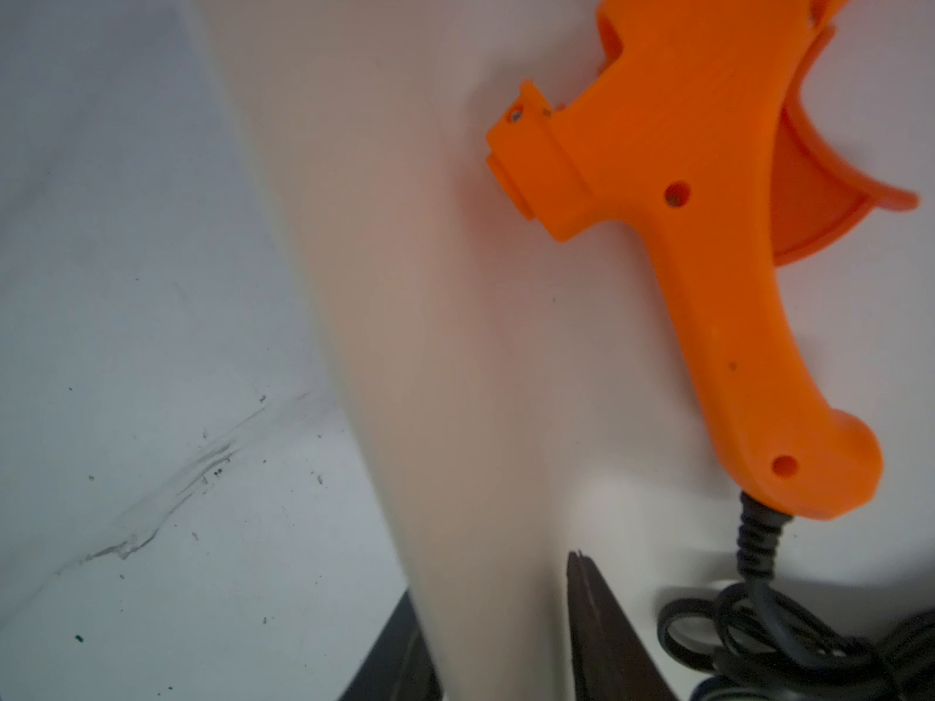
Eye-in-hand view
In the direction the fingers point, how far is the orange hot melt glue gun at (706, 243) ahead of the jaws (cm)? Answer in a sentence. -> The gripper's remaining advance to be level with the orange hot melt glue gun at (706, 243) is 1.7 centimetres.
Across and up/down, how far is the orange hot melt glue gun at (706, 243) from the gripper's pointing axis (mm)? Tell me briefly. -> Move 42 millimetres to the right and 71 millimetres up.
